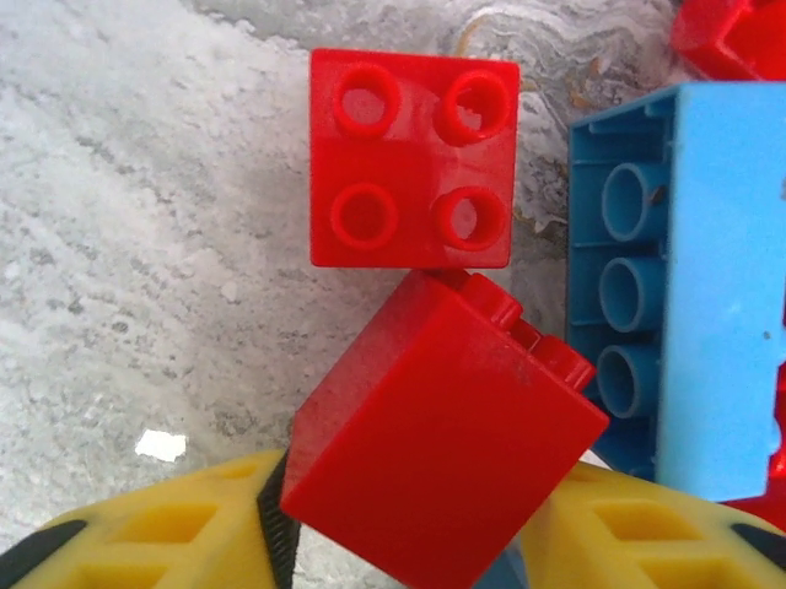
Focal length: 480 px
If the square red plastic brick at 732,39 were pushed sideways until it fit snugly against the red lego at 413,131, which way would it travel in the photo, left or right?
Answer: Left
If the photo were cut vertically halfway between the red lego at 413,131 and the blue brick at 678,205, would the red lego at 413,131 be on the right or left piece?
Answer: Left
